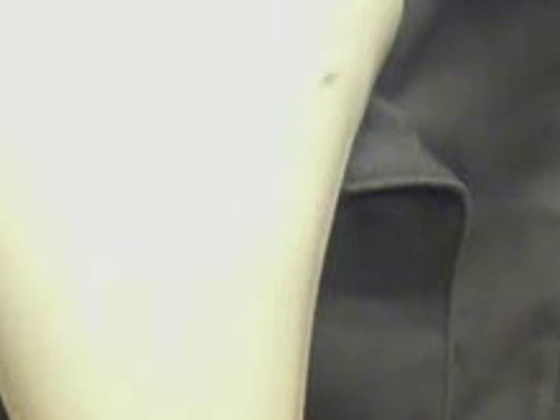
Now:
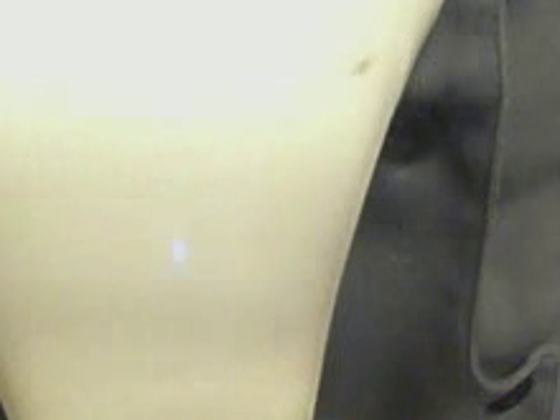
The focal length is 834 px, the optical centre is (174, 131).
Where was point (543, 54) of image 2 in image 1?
out of view
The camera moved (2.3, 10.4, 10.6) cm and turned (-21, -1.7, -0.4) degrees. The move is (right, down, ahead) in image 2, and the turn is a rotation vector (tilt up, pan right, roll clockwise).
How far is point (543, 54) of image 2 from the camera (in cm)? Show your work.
Match in image 1: out of view, so can't triangulate
Depth ≈ 16.6 cm
